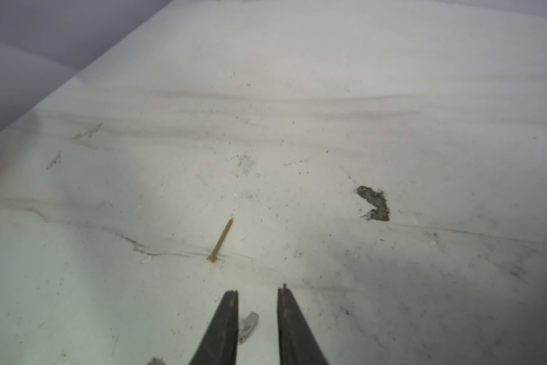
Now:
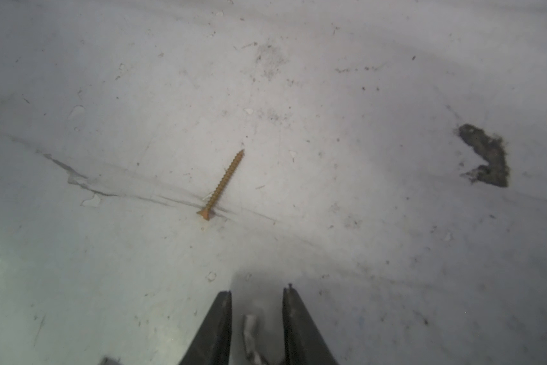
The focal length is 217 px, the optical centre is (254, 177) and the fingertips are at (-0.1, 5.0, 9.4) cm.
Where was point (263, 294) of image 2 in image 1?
[247, 306]
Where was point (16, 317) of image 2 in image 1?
[101, 338]
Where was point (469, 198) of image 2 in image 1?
[367, 230]
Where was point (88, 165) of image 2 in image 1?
[145, 238]
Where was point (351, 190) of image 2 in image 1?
[296, 234]
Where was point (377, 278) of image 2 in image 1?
[315, 287]
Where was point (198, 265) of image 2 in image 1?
[208, 291]
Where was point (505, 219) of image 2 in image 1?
[390, 241]
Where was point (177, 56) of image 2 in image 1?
[194, 168]
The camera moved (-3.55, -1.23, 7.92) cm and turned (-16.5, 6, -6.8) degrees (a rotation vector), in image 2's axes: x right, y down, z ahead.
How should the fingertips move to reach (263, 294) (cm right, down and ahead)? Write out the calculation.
Same point in image 1: (247, 306)
Lens distortion: small
With the camera's turn undone = (247, 306) rotated by (16.5, -6, 6.8) degrees = (216, 230)
Shift in y = 230 - 294 = -64 px
Pixels from centre = 230 - 177 = 53 px
Depth = (focal length * move down - pixels from centre * move ahead) / shift = (217 * (-1.23) - 53 * 7.92) / (-64) = (-266.91 - 419.76) / (-64) = -686.67 / (-64) = 10.7 cm
Right of the camera ~ 0.4 cm
Down from the camera ~ 5.4 cm
Offset = (right, down, depth) - fingertips = (0.4, 5.4, 10.7) - (-0.1, 5.0, 9.4) = (0.5, 0.4, 1.3) cm
Would the fingertips close on that exact spot? maybe
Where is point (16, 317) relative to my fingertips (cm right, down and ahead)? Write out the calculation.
Same point in image 1: (101, 338)
Lens distortion: small, but non-square pixels can throw off triangulation
Estimated depth ~ 10.7 cm
Right of the camera ~ -11.8 cm
Down from the camera ~ 6.5 cm
Offset = (right, down, depth) - fingertips = (-11.8, 6.5, 10.7) - (-0.1, 5.0, 9.4) = (-11.7, 1.5, 1.3) cm
Would the fingertips close on that exact spot? no
